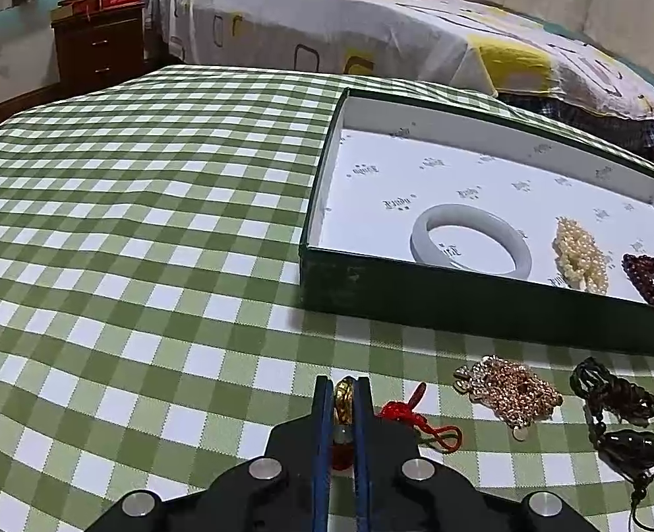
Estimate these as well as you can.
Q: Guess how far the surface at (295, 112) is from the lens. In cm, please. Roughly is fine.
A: 35 cm, roughly.
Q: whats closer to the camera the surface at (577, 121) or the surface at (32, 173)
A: That would be the surface at (32, 173).
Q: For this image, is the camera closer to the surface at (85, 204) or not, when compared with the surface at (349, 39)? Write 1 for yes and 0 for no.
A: 1
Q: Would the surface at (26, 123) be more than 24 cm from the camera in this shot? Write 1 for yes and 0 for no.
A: 1
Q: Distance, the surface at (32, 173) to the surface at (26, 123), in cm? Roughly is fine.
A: That's roughly 14 cm.
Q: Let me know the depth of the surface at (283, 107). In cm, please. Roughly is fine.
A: Approximately 35 cm.
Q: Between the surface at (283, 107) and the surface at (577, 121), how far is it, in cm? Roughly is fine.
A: That's roughly 72 cm.
